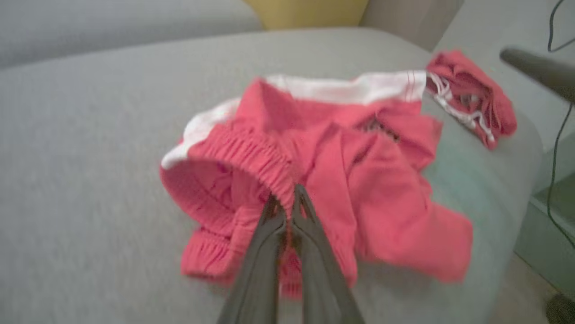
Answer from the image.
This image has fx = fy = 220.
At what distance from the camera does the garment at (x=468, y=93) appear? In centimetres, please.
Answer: Around 30.2cm.
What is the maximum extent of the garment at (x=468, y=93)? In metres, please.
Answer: Around 0.156m.
